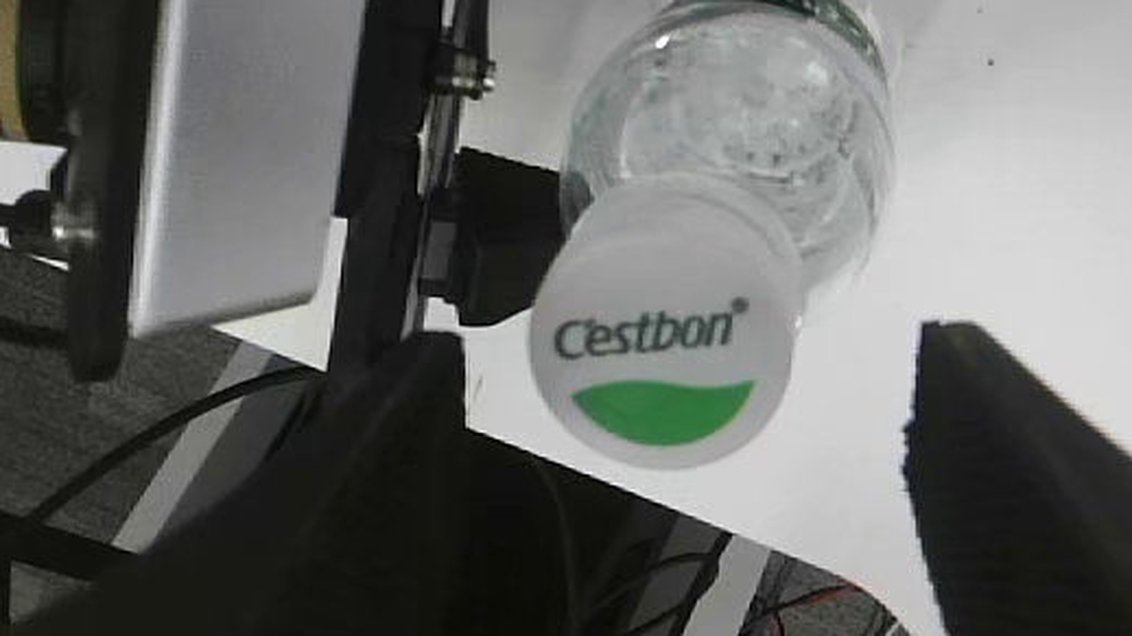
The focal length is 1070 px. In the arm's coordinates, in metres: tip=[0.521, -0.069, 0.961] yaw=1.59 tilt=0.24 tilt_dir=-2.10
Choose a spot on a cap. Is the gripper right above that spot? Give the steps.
Cap: at (663, 355)
Where the gripper would land: (693, 403)
Offset right in the image ≈ -0.003 m
Offset up in the image ≈ 0.006 m
Image right, in the arm's axes = (cos(yaw), sin(yaw)) = (cos(1.59), sin(1.59)) = (-0.019, 1.000)
Image up, in the arm's axes = (-sin(yaw), cos(yaw)) = (-1.000, -0.019)
Move = offset right × image right + offset up × image up = -0.003 × (-0.019, 1.000) + 0.006 × (-1.000, -0.019) = (-0.006, -0.003) m
New position = tip + move = (0.521, -0.069) + (-0.006, -0.003) = (0.515, -0.072) m
Length of the move = √((-0.006)² + (-0.003)²) = 0.007 m
Lined up (within 0.02 m)? 0.007 < 0.02, so yes
